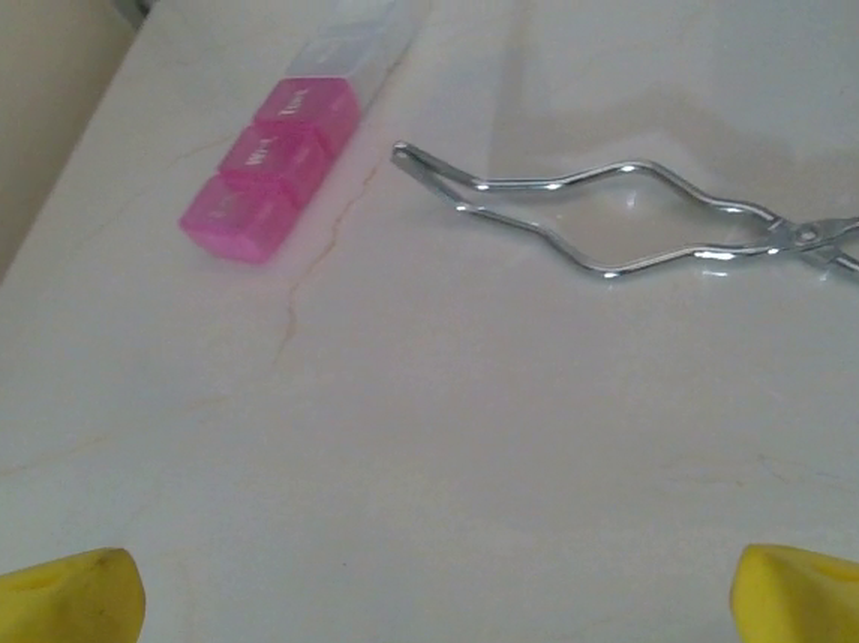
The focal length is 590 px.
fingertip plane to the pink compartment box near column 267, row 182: 177 mm
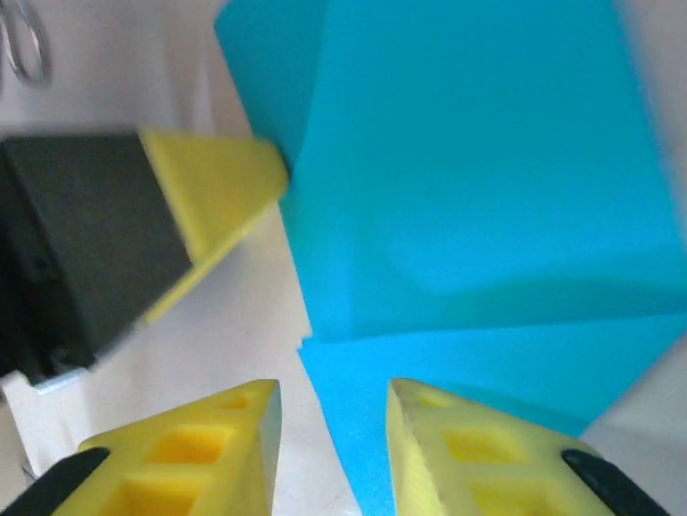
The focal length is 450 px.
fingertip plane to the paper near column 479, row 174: 25 mm
